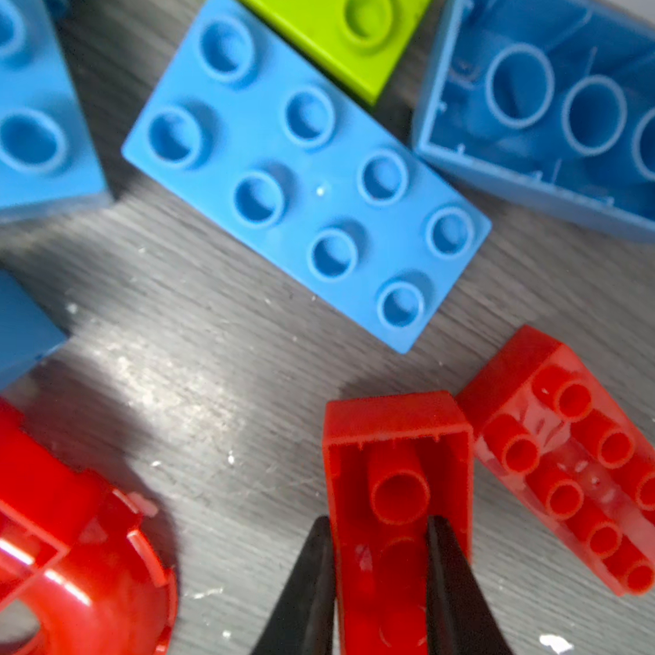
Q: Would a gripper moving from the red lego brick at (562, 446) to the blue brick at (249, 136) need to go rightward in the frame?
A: no
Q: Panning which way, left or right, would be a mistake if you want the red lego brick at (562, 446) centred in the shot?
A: left
